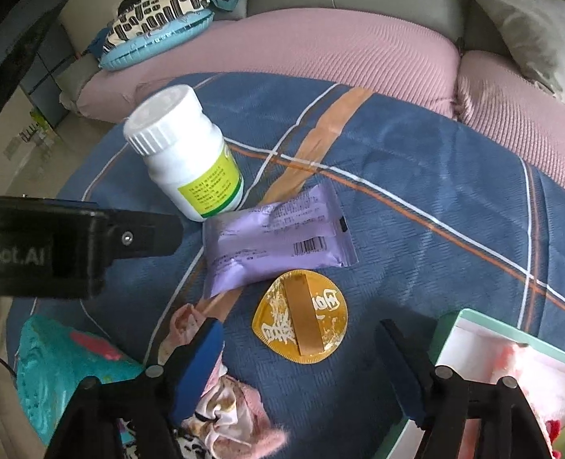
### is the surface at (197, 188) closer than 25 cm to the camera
Yes

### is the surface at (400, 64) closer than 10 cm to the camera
No

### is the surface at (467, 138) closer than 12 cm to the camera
No

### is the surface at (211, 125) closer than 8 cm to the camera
No

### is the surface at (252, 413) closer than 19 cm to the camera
Yes

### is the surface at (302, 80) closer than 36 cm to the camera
Yes

